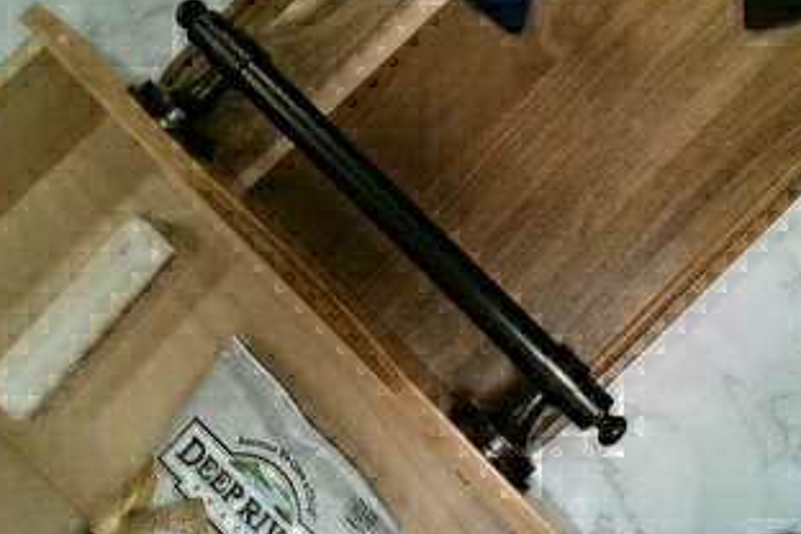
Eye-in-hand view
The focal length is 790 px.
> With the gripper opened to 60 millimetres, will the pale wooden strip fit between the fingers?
yes
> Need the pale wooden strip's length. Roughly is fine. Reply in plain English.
It's about 114 millimetres long.
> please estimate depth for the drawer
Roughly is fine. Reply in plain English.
Somewhere near 430 millimetres.
